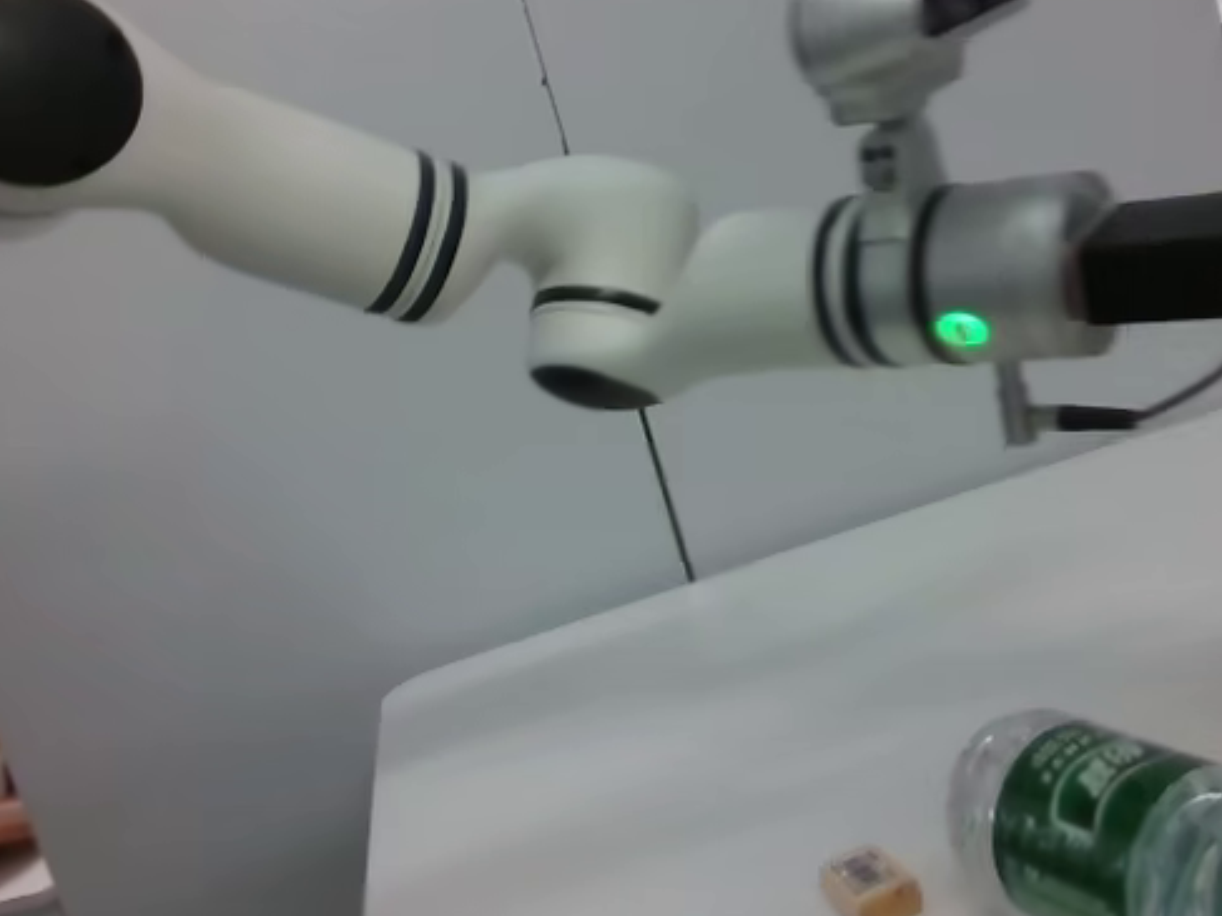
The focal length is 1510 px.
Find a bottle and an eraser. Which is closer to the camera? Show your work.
Bottle: pixel (1188, 852), depth ≈ 38.4 cm
Eraser: pixel (874, 892), depth ≈ 48.2 cm
Compare the depths: 38.4 < 48.2
Closer: bottle
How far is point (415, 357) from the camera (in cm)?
86.2
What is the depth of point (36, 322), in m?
0.824
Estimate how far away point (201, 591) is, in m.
0.856
